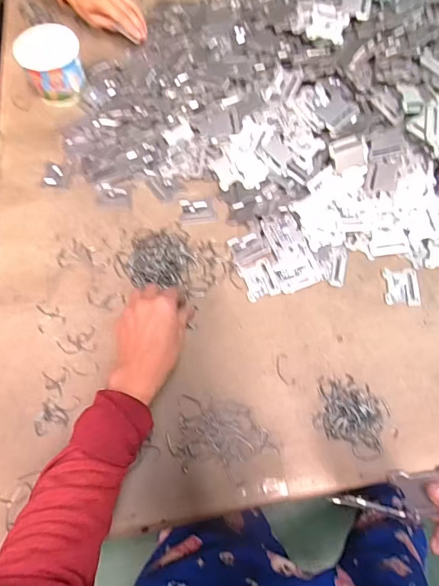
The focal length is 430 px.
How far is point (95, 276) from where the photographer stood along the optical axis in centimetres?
56.8

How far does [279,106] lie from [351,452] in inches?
18.28

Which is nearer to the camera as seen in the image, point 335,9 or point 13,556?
point 13,556

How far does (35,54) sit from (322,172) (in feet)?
1.511

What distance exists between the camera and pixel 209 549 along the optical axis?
0.550 metres

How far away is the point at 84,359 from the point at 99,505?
200mm

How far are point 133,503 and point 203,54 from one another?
0.661 metres

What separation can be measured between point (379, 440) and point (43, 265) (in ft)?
1.520

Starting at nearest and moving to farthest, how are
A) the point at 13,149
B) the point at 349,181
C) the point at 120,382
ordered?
the point at 120,382 < the point at 349,181 < the point at 13,149

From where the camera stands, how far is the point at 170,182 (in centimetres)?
63.0

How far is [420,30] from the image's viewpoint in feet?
1.836

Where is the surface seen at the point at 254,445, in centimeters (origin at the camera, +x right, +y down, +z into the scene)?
(3.8, 16.6, 46.9)

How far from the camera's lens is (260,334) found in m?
0.528

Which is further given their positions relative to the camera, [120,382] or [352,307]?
[352,307]

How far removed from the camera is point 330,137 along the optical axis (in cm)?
58.1

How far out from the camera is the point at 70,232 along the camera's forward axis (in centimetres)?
59.5

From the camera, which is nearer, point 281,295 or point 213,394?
point 213,394

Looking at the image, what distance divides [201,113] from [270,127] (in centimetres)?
10.5

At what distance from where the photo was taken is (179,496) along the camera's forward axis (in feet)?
1.477

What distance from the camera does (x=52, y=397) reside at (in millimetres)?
497

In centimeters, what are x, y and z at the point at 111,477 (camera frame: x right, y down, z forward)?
(-9.2, 15.7, 36.6)

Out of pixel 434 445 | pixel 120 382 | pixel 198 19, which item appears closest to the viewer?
pixel 120 382

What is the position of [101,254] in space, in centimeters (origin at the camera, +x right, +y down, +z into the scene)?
(-15.9, -5.2, 58.1)
